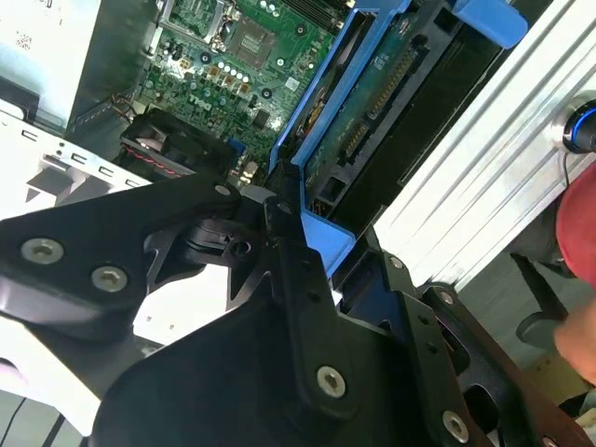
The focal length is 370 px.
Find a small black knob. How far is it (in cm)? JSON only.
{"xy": [580, 128], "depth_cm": 42.5}
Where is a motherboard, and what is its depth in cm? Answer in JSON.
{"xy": [235, 65], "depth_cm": 39.9}
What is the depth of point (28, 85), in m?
0.274
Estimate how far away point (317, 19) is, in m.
0.375
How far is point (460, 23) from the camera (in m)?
0.099
